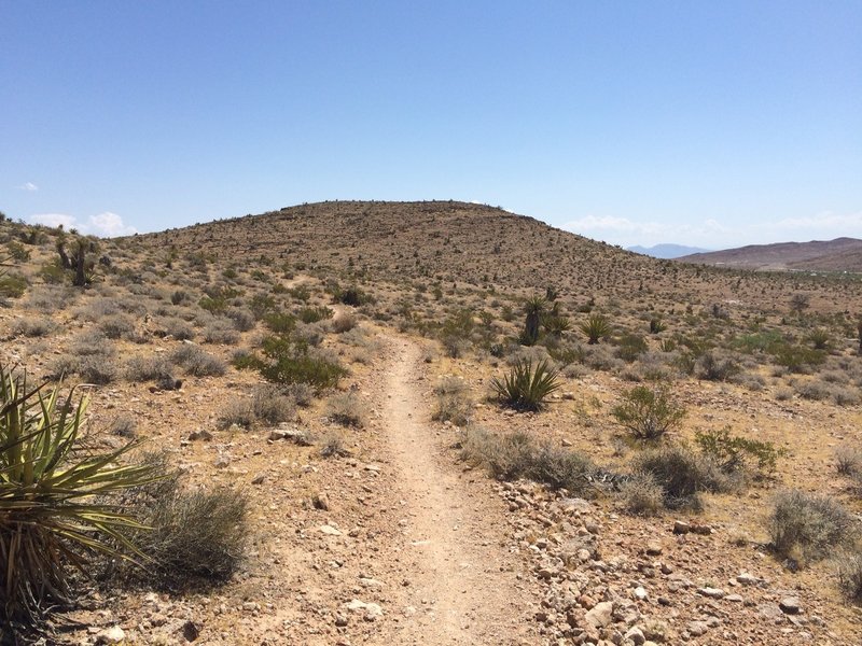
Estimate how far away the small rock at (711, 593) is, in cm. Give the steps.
Edge pixels: (696, 590), (724, 595)
True size ≈ 26.1 cm
Apparent size = √((724 - 696)² + (595 - 590)²) = 28 px
Focal length ≈ 500 px
Distance from the camera = focal length · true size / apparent size = 500 · 26.1 / 28 = 466.1 cm
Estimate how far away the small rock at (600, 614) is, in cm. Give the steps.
Edge pixels: (585, 614), (612, 614)
True size ≈ 23.2 cm
Apparent size = 612 - 585 = 27 px
Distance from the camera = focal length · true size / apparent size = 500 · 23.2 / 27 = 429.6 cm
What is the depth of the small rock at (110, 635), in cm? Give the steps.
Edge pixels: (95, 642), (124, 633)
True size ≈ 19.2 cm
Apparent size = √((124 - 95)² + (642 - 633)²) = 30 px
Distance from the camera = focal length · true size / apparent size = 500 · 19.2 / 30 = 320.0 cm
